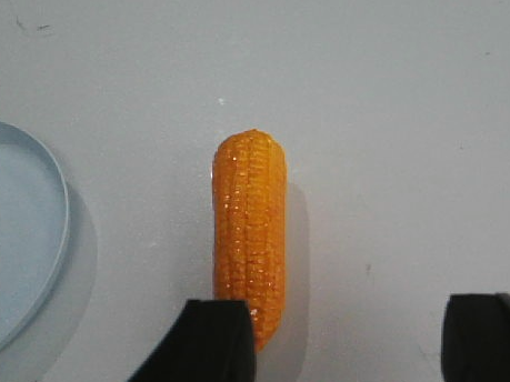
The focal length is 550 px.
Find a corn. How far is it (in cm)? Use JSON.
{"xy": [248, 162], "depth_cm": 31.9}
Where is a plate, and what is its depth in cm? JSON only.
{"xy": [26, 202], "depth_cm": 36.7}
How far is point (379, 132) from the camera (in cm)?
37.8
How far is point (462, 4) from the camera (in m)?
0.427
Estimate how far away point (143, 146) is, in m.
0.384
